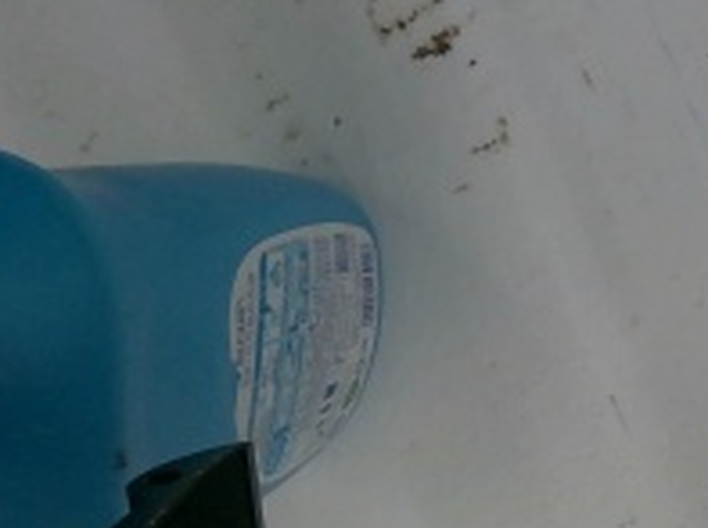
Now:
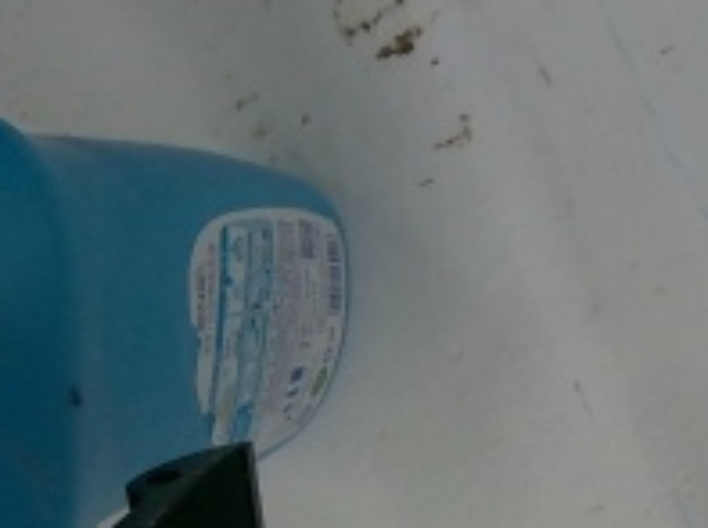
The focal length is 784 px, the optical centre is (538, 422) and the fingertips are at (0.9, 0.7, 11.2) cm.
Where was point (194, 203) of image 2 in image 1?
[233, 233]
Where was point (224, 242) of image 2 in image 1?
[263, 269]
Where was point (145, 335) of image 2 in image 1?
[187, 379]
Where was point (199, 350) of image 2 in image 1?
[238, 384]
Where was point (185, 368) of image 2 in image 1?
[225, 404]
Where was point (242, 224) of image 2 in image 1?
[280, 248]
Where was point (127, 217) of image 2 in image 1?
[169, 258]
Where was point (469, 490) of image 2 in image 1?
[500, 501]
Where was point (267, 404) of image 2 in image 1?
[302, 423]
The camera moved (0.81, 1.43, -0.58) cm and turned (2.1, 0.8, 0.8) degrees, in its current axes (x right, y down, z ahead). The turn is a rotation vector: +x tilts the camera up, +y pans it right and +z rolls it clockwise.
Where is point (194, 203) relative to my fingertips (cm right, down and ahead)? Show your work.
In image 1: (233, 233)
Lens distortion: small
Corrected for the turn = (233, 233) rotated by (-2.1, -0.8, -0.8) degrees = (220, 267)
Parallax in y = 267 - 203 = 64 px
Pixels from centre = 267 - 422 = -155 px
Depth = (focal length * move down - pixels from centre * move ahead) / parallax = (784 * 1.43 - (-155) * (-0.58)) / 64 = (1121.12 - 89.9) / 64 = 1031.22 / 64 = 16.1 cm
Right of the camera = (x - centre x) * depth / focal length = (194 - 538) * 16.1 / 784 = -7.1 cm
Down from the camera = (y - centre y) * depth / focal length = (203 - 422) * 16.1 / 784 = -4.5 cm
From the fingertips = (right, down, depth) - fingertips = (-7.1, -4.5, 16.1) - (0.9, 0.7, 11.2) = (-8.0, -5.2, 4.9) cm
Would the fingertips close on that exact spot? no
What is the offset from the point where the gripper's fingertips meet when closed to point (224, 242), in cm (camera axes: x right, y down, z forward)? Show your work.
In image 1: (263, 269)
Lens distortion: small
Corrected for the turn = (263, 269) rotated by (-2.1, -0.8, -0.8) degrees = (251, 302)
Parallax in y = 302 - 242 = 60 px
Pixels from centre = 302 - 422 = -120 px
Depth = (focal length * move down - pixels from centre * move ahead) / parallax = (784 * 1.43 - (-120) * (-0.58)) / 60 = (1121.12 - 69.6) / 60 = 1051.52 / 60 = 17.5 cm
Right of the camera = (x - centre x) * depth / focal length = (224 - 538) * 17.5 / 784 = -7.0 cm
Down from the camera = (y - centre y) * depth / focal length = (242 - 422) * 17.5 / 784 = -4.0 cm
From the fingertips = (right, down, depth) - fingertips = (-7.0, -4.0, 17.5) - (0.9, 0.7, 11.2) = (-7.9, -4.7, 6.3) cm
Would the fingertips close on that exact spot? no
